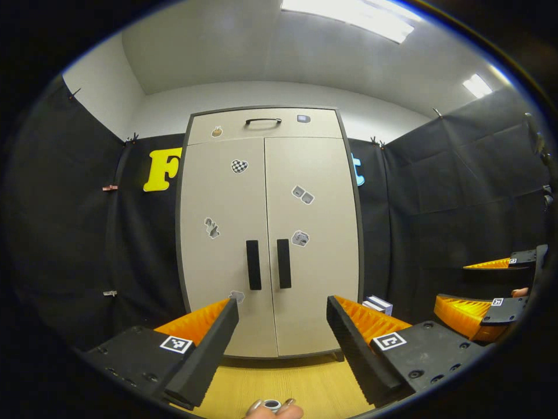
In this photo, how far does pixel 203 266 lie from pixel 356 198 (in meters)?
0.500

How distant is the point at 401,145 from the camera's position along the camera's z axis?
1.164m

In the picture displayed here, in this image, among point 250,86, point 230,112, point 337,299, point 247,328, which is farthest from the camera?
point 250,86

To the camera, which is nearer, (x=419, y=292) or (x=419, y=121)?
(x=419, y=292)

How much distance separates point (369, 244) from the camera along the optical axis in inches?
46.70

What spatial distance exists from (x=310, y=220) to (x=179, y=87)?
7.661 ft

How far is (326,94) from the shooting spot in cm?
180.8

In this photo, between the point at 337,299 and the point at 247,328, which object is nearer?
the point at 337,299

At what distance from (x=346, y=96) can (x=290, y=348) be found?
271.0cm

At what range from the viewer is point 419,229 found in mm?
988

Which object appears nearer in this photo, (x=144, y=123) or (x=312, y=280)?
(x=312, y=280)

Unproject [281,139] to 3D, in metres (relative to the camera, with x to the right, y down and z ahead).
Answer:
(0.008, -0.252, 0.556)

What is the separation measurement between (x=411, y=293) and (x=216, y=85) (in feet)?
9.373

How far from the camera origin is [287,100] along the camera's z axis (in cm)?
165.8

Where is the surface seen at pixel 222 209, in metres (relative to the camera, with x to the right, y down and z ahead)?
(-0.154, 0.001, 0.495)

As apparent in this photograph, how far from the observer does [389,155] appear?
1319 millimetres

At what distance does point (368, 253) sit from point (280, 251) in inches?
38.90

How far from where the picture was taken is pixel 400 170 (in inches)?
46.93

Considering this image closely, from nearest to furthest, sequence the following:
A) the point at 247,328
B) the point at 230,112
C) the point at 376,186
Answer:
the point at 247,328 < the point at 230,112 < the point at 376,186

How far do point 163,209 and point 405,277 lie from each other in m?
1.690

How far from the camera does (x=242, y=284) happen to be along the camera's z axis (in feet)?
1.503

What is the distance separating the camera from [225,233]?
48.2 centimetres

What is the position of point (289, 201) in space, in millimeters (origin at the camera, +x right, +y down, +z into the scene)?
(28, -25, 509)
